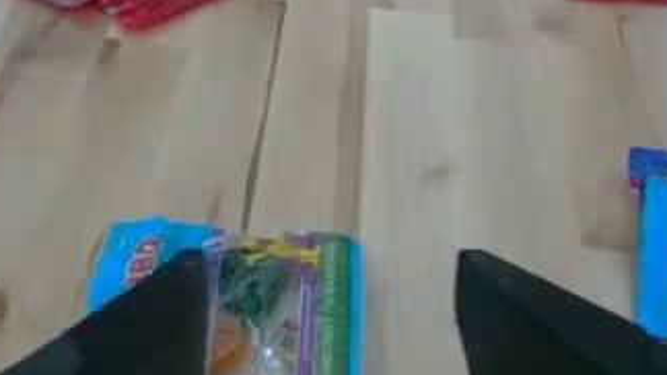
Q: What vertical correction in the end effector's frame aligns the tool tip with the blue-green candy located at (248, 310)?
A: down 0.073 meters
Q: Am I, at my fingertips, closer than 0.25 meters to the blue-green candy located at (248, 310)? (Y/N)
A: Y
